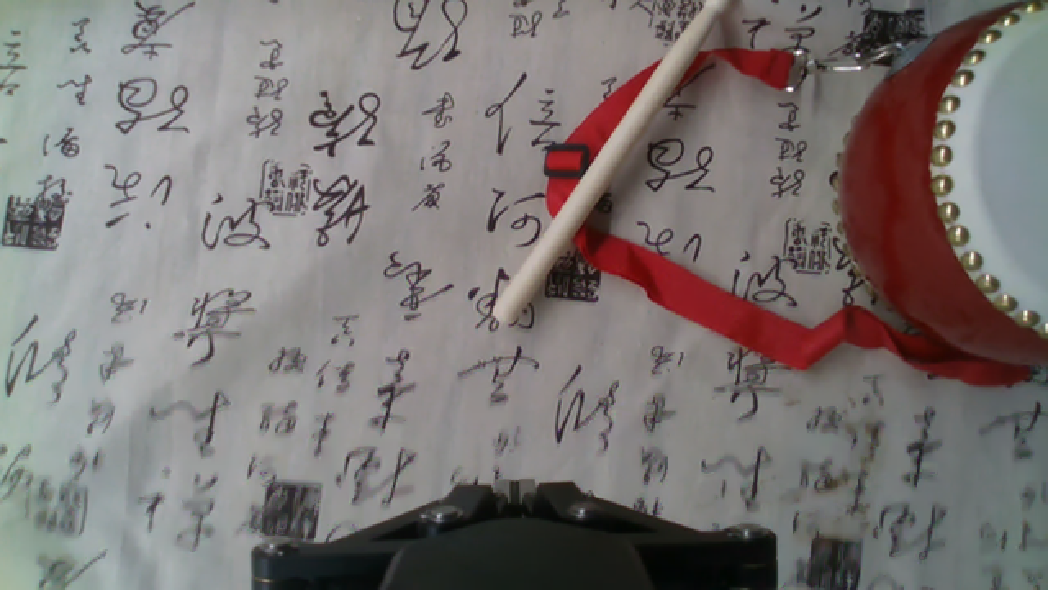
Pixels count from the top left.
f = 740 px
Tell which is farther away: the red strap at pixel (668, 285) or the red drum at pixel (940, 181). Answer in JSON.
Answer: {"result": "red strap"}
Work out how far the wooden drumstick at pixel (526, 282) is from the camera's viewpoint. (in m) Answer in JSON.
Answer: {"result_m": 0.410}
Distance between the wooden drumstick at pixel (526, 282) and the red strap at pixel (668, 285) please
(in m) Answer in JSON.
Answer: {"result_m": 0.084}
